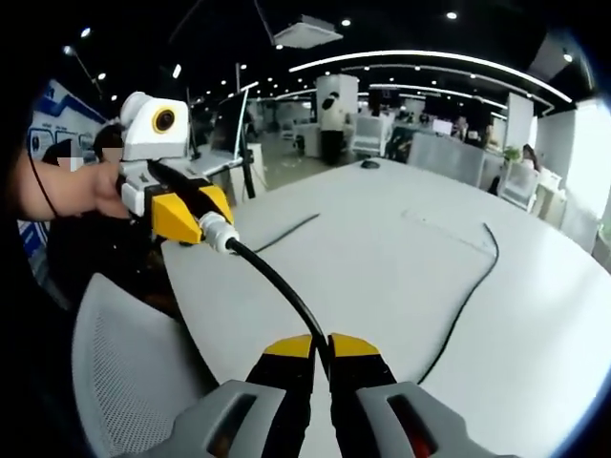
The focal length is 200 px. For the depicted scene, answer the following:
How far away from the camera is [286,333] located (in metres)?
0.27

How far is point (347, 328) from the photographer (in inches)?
10.76

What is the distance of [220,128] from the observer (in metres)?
0.66

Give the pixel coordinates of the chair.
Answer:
(123, 363)

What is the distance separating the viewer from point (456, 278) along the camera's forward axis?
0.33 m

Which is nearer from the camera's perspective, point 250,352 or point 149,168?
point 149,168

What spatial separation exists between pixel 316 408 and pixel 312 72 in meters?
6.11

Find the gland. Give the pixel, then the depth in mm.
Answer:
(219, 235), 123 mm

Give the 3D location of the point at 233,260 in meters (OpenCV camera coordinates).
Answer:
(-0.177, 0.051, 0.411)

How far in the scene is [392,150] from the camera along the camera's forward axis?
2.56 metres

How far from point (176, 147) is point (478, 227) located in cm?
73.6

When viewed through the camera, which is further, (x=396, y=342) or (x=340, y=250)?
(x=340, y=250)

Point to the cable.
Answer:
(276,281)

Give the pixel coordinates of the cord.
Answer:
[469, 296]

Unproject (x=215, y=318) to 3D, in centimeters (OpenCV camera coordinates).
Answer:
(-16.7, 13.6, 28.9)

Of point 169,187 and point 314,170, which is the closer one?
point 169,187

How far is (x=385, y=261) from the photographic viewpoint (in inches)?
15.27

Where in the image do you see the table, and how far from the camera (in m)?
[382, 249], 0.423 m

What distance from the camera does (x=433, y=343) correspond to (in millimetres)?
229

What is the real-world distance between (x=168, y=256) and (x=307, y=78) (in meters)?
5.89

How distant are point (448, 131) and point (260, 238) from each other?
12.204 feet

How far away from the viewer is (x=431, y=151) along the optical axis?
928mm
